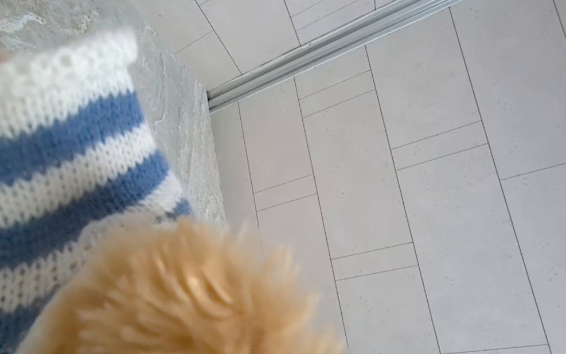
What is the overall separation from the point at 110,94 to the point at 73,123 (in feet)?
0.04

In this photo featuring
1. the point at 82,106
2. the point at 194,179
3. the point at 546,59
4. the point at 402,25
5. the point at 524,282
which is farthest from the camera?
the point at 402,25

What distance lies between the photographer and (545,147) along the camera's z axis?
74.6 cm

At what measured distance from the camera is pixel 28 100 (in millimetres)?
69

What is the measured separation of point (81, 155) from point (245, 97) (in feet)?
2.72

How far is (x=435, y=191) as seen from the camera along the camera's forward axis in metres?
0.76

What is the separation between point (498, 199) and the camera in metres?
0.74

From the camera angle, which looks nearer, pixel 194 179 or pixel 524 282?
pixel 194 179

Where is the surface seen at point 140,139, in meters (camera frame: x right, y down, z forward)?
(-0.034, -0.009, 0.090)

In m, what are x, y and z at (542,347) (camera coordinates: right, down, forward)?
(0.370, 0.243, 0.666)

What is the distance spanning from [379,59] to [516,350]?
0.51m

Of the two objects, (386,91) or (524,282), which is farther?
(386,91)

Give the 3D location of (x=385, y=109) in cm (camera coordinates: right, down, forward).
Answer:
(16.8, -10.4, 81.5)

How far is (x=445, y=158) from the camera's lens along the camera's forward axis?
2.527 feet

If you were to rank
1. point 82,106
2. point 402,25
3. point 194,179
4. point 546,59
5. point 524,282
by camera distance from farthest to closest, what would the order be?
point 402,25 → point 546,59 → point 524,282 → point 194,179 → point 82,106

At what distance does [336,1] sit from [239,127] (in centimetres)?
26.5

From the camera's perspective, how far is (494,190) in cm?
74.2

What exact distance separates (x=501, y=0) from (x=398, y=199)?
33.2 cm

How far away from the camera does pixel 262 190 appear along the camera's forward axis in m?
0.83

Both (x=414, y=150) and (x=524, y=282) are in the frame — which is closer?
(x=524, y=282)

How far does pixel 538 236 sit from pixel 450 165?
0.16m

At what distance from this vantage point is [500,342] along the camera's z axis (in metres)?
0.68

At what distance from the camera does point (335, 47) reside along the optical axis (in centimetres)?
85.3
